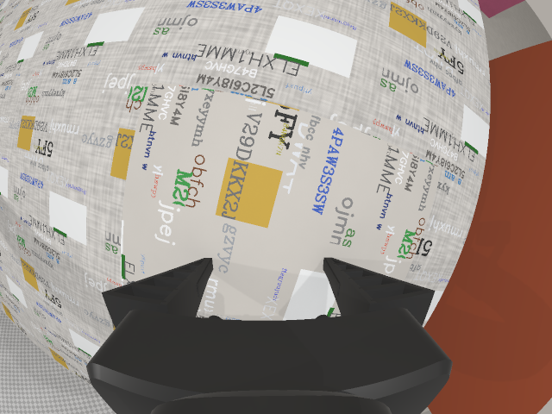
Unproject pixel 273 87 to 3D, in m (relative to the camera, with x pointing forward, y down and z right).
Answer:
(0.138, -0.083, -0.001)

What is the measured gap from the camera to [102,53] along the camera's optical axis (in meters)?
0.120

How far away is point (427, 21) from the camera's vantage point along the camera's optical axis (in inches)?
4.98

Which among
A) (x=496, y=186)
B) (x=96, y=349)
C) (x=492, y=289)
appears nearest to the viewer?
(x=96, y=349)

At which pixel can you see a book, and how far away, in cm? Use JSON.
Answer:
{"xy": [266, 201], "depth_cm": 12.7}

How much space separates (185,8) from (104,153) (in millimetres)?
139

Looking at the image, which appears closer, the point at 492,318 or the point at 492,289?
the point at 492,318

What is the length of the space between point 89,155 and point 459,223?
0.347 m

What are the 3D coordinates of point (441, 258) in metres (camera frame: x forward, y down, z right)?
(0.170, 0.050, 0.162)

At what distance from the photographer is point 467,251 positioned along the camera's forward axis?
0.398 meters

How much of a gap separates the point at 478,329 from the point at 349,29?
589 millimetres

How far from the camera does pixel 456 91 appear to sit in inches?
5.56

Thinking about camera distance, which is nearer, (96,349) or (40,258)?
(40,258)

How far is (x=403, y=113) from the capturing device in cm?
14.4

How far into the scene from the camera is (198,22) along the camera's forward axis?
0.124 m

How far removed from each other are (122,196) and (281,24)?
182 millimetres

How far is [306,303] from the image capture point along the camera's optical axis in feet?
0.464

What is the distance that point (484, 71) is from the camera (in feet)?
0.446
